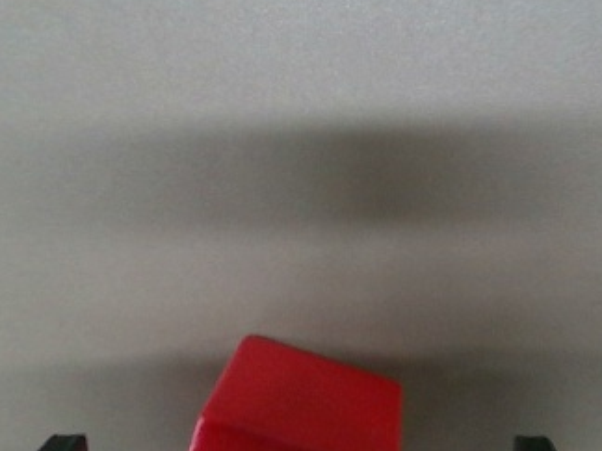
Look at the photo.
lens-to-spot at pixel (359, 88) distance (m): 0.192
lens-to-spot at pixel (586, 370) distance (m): 0.205
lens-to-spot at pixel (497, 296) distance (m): 0.203
